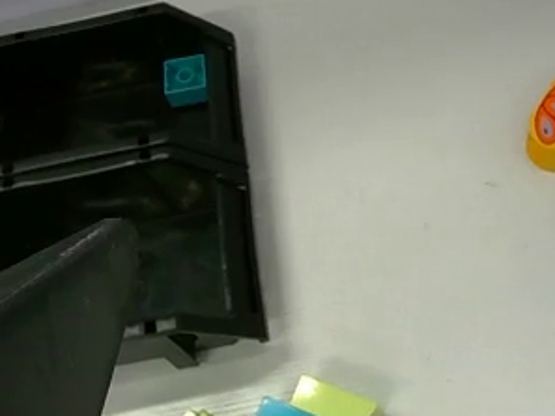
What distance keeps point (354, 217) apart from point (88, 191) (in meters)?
0.176

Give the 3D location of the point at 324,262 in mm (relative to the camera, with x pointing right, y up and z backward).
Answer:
(32, -36, -500)

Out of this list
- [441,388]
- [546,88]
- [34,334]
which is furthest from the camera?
[546,88]

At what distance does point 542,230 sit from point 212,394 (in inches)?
9.29

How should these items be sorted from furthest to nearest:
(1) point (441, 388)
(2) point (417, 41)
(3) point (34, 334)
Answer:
(2) point (417, 41) → (1) point (441, 388) → (3) point (34, 334)

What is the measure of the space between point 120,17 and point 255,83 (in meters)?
0.112

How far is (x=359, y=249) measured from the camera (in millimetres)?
497

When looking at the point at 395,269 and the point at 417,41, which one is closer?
the point at 395,269

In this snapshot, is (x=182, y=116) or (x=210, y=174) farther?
(x=182, y=116)

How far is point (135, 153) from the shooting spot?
18.65 inches

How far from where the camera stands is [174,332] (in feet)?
1.378

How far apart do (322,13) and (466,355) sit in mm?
296

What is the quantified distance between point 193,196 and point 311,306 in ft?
0.365

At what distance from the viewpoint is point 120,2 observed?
2.156 feet

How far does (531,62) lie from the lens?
1.729ft

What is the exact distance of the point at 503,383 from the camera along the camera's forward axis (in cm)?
43.9

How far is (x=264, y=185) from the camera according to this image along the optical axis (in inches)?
21.08

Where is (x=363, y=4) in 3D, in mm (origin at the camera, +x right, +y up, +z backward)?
(70, 166, -585)

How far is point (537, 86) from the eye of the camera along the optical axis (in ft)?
1.698

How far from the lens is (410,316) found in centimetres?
47.0

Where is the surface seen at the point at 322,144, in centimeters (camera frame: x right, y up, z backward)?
(3.3, 4.7, -53.8)

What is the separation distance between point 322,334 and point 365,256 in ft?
0.192

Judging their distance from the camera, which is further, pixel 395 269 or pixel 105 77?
pixel 105 77
